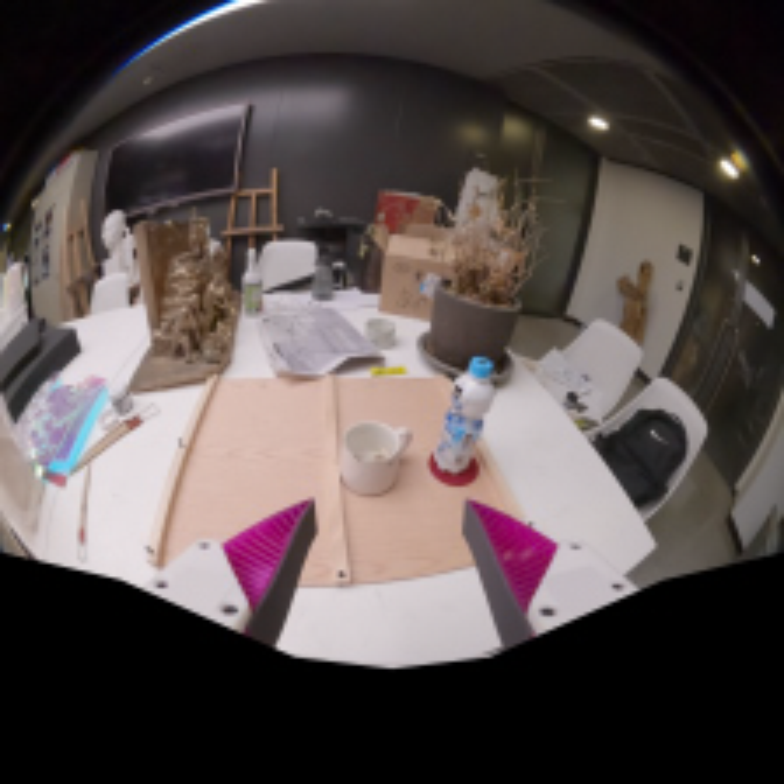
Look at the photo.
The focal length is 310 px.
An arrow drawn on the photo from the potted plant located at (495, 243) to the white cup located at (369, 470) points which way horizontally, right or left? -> Left.
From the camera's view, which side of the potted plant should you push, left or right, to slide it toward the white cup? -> Right.
